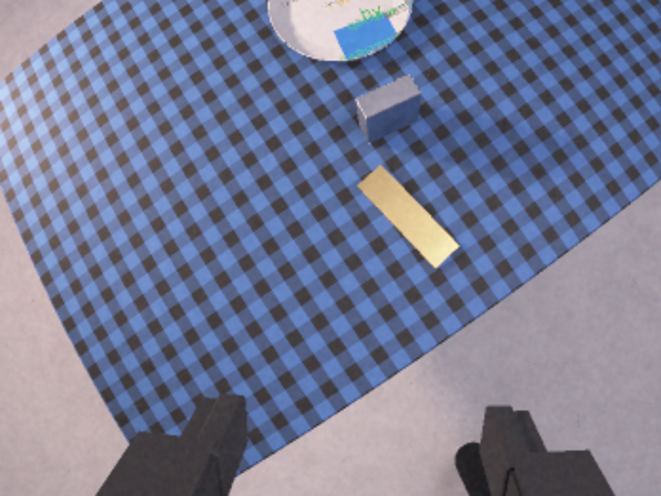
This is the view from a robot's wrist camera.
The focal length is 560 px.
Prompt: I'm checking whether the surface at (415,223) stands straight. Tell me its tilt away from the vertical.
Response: 90°

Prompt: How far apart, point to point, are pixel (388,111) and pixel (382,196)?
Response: 0.080 m

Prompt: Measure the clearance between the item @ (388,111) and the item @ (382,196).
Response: 0.023 m

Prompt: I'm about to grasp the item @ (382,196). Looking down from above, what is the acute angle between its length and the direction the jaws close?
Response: 45°

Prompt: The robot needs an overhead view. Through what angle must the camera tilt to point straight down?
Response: 10°

